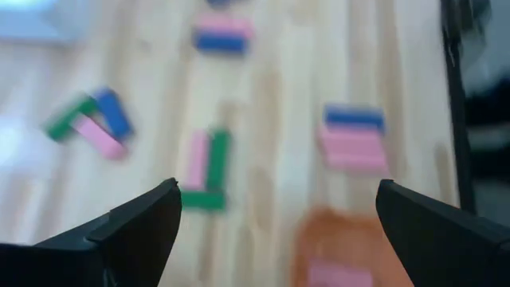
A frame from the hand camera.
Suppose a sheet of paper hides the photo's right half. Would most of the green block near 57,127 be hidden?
no
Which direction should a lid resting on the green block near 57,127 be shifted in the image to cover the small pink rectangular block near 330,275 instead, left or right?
right
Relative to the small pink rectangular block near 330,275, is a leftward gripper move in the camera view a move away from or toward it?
away from
